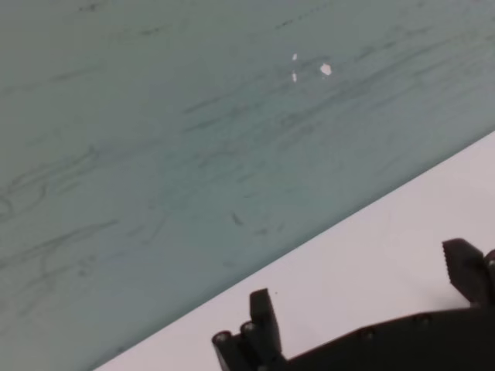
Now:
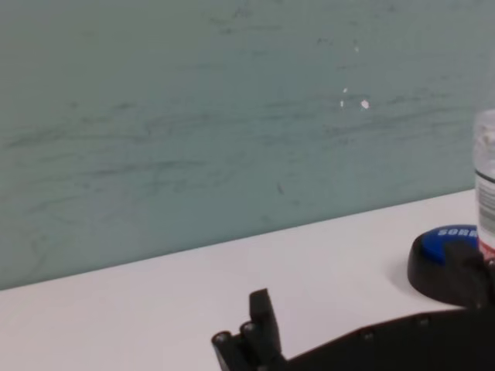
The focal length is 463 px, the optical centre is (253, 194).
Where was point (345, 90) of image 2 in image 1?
[295, 57]
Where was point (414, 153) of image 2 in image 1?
[401, 118]
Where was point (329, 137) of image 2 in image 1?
[287, 129]
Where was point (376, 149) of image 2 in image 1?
[353, 127]
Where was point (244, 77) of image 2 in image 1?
[139, 77]
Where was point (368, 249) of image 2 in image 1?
[390, 285]
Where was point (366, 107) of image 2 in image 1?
[328, 72]
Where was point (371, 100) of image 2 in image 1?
[333, 62]
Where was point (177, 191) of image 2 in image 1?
[87, 273]
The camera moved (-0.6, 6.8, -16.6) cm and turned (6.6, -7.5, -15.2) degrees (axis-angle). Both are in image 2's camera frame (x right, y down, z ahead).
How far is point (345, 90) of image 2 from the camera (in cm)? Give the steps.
In image 1: (295, 57)
Lens distortion: small
With the camera's turn undone = (295, 57) rotated by (-6.6, 7.5, 15.2) degrees = (382, 134)
Shift in y = 134 − 90 = 44 px
Pixels from centre = 134 − 194 = -60 px
Depth = (focal length × move down − pixels from centre × move ahead) ÷ shift = (463 × 6.8 − (-60) × (-16.6)) ÷ 44 = (3148.4 − 996) ÷ 44 = 2152.4 ÷ 44 = 48.9 cm
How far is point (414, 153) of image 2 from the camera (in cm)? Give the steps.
In image 1: (401, 118)
Lens distortion: small
With the camera's turn undone = (401, 118) rotated by (-6.6, 7.5, 15.2) degrees = (478, 220)
Shift in y = 220 − 153 = 67 px
Pixels from centre = 220 − 194 = 26 px
Depth = (focal length × move down − pixels from centre × move ahead) ÷ shift = (463 × 6.8 − 26 × (-16.6)) ÷ 67 = (3148.4 − (-431.6)) ÷ 67 = 3580 ÷ 67 = 53.4 cm
